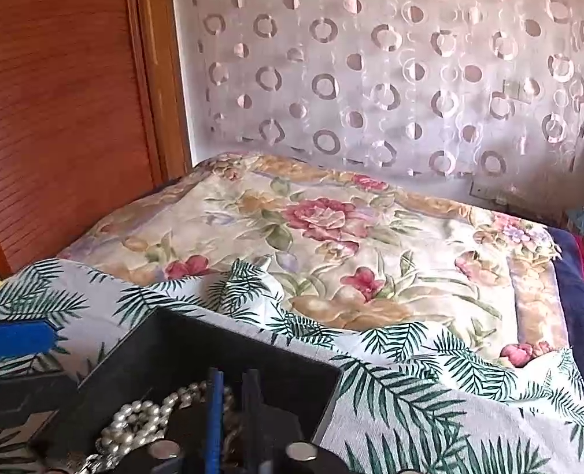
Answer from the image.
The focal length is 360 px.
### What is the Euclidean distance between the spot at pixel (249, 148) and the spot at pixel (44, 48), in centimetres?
151.7 cm

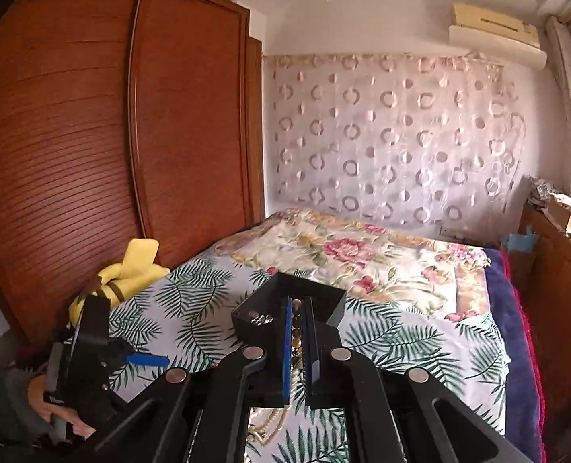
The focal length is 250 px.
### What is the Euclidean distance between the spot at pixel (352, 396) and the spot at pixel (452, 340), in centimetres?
37.0 cm

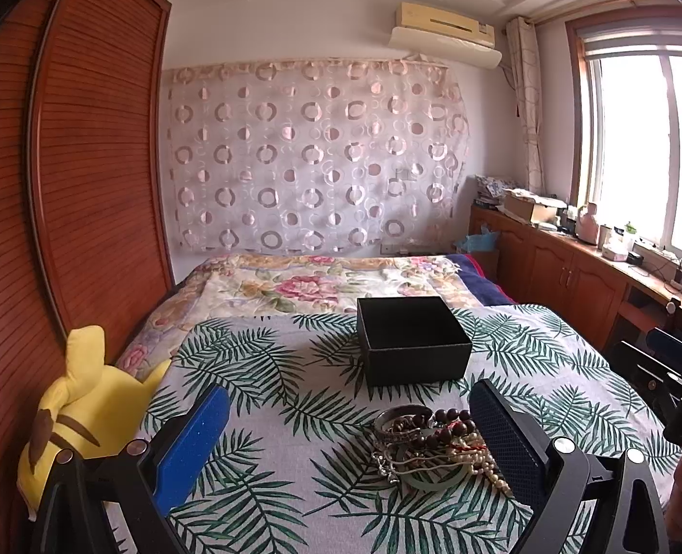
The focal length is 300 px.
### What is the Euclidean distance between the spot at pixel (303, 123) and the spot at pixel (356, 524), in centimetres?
218.5 cm

